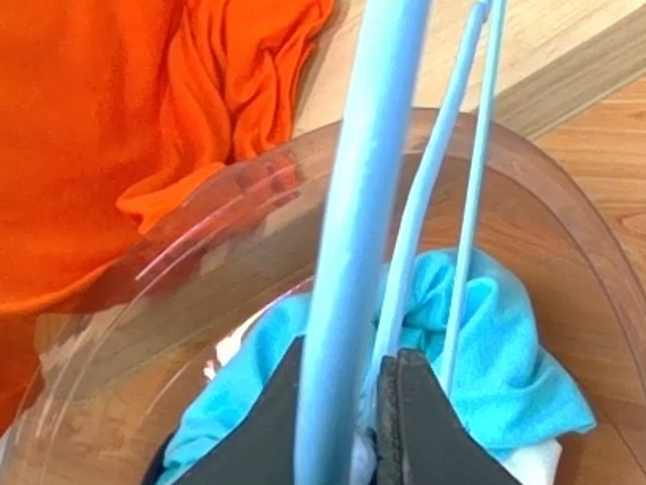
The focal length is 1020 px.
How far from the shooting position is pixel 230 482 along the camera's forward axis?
93 mm

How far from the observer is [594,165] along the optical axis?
1.990 feet

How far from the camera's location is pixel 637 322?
0.432 metres

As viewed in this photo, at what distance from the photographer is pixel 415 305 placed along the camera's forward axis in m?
0.520

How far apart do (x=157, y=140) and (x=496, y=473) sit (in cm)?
70.6

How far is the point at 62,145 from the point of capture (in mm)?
725

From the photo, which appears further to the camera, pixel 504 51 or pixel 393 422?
pixel 504 51

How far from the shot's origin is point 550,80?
0.605 m

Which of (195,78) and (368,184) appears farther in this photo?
(195,78)

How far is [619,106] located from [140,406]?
394mm

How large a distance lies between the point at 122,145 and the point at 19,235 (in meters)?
0.121

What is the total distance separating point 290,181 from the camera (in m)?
0.622

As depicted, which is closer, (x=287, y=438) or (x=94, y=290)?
(x=287, y=438)

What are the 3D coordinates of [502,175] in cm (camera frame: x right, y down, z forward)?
(9.2, -3.4, 51.9)

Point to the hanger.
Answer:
(382,113)

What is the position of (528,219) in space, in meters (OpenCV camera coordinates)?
(0.125, -0.014, 0.614)

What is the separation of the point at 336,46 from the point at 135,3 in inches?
6.25

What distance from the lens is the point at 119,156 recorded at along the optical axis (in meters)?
0.752
